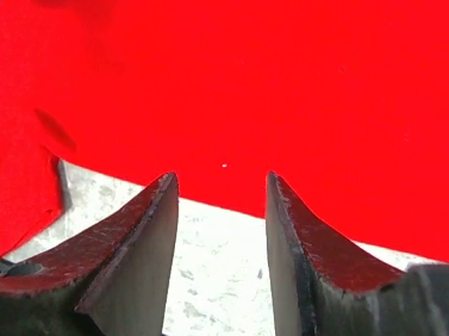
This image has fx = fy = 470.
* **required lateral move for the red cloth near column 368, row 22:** Right.
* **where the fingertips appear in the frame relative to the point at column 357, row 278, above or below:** Above.
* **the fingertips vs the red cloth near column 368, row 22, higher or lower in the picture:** Lower.
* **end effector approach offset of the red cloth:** 10.7 cm.
